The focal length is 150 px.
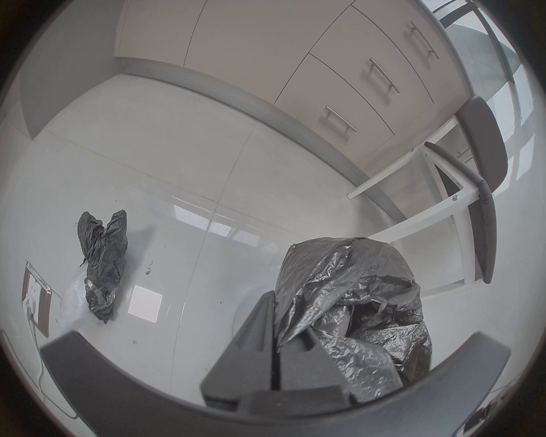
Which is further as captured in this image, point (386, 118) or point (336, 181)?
point (336, 181)

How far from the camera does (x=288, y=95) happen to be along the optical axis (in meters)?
0.418

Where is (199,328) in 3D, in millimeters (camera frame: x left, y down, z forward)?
(130, 196, 209)

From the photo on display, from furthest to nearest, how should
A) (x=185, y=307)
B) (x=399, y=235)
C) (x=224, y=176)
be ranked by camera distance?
(x=224, y=176) → (x=399, y=235) → (x=185, y=307)

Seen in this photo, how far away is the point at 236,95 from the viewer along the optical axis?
46.5 cm

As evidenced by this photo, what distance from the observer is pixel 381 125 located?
428 mm

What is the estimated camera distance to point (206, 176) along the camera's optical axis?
0.341 m

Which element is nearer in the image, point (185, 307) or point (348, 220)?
point (185, 307)

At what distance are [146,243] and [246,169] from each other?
0.317 meters

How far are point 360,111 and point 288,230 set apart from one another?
19.90 inches

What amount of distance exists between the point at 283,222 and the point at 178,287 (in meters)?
0.295

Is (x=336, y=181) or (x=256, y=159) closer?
(x=256, y=159)

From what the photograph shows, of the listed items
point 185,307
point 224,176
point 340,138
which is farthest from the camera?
point 340,138

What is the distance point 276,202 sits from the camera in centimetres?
42.1

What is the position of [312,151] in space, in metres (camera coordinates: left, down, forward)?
(-0.195, -0.326, 0.664)

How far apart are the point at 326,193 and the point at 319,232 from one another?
0.200m

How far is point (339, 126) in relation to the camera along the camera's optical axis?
1.587 feet

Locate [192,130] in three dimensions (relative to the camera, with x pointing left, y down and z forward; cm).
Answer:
(24.5, -27.2, 37.5)

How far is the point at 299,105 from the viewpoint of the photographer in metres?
0.445

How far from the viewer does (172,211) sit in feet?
0.882

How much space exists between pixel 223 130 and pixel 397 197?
0.981m

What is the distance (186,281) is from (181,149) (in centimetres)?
32.9

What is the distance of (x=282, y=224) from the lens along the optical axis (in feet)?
1.311
